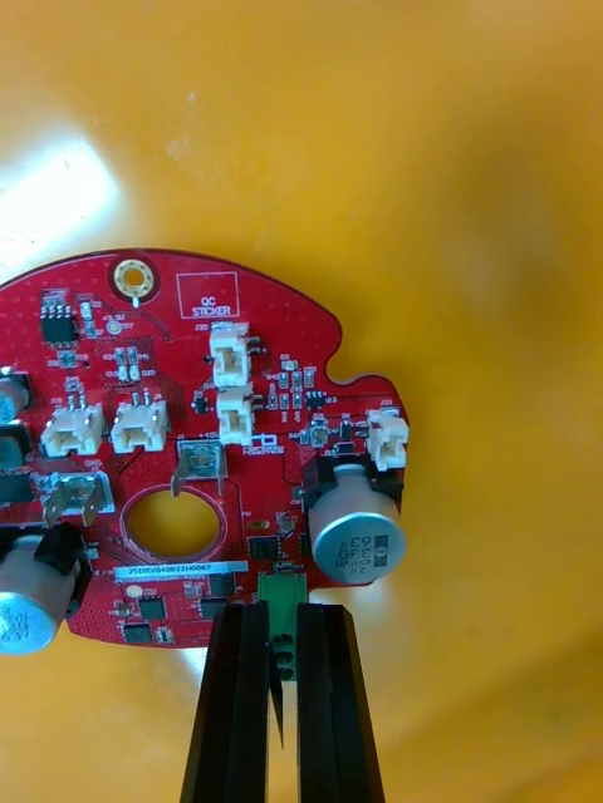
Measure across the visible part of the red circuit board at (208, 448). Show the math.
Real size ~ 6.3 cm
Opposite edges: (33, 448), (364, 448)
Size in pixels = 364 - 33 = 331 px
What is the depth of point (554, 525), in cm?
11.8
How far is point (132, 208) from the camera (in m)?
0.09
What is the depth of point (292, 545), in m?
0.10
